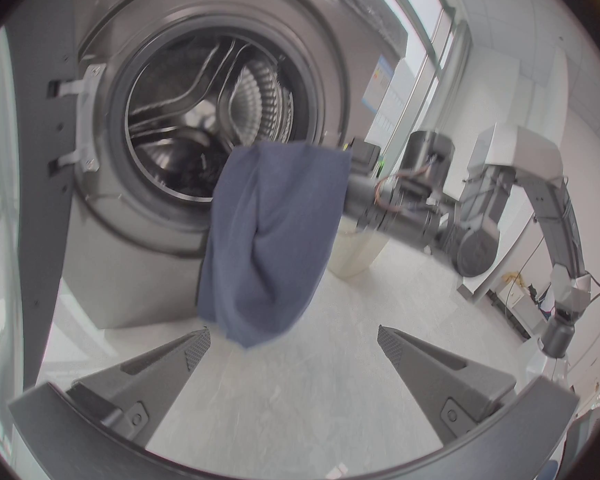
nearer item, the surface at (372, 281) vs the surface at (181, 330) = the surface at (181, 330)
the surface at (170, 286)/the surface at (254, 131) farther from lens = the surface at (254, 131)
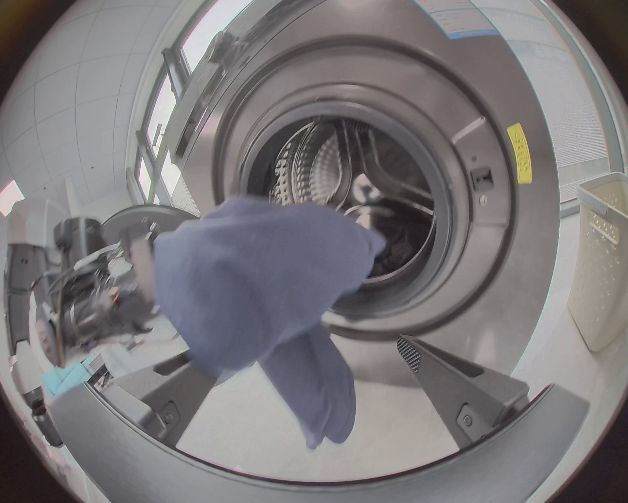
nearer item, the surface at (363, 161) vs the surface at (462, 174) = the surface at (462, 174)
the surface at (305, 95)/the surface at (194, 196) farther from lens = the surface at (194, 196)
